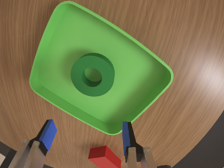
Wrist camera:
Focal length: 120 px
Need depth of the block at column 105, row 158 from the camera.
(a) 589 mm (b) 397 mm (c) 267 mm
Answer: c
Which has the lower depth value, the spot at pixel column 4, row 86 or the tray at column 125, row 57?
(a) the spot at pixel column 4, row 86 (b) the tray at column 125, row 57
Answer: b
The spot at pixel column 155, row 134 is how far from the tray at column 125, row 57?
(a) 280 mm (b) 197 mm
Answer: b
